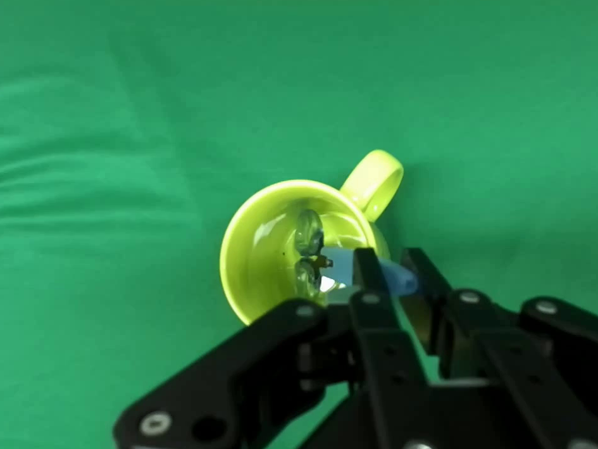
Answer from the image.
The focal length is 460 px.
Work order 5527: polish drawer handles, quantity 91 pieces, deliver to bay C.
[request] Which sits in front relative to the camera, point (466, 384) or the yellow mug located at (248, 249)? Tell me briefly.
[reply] Point (466, 384).
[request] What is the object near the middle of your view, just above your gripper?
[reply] It is a mug with a handle.
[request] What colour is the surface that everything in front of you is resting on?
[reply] Green
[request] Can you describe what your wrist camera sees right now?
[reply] I see a yellow-green mug from above, resting on a green cloth, with some clear, shiny items inside it. My black gripper reaches in from the bottom right, and something with a translucent blue part is by its jaws, over the mug's rim. The cloth has a few wrinkles on the left.
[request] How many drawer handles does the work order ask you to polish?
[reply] 91 pieces
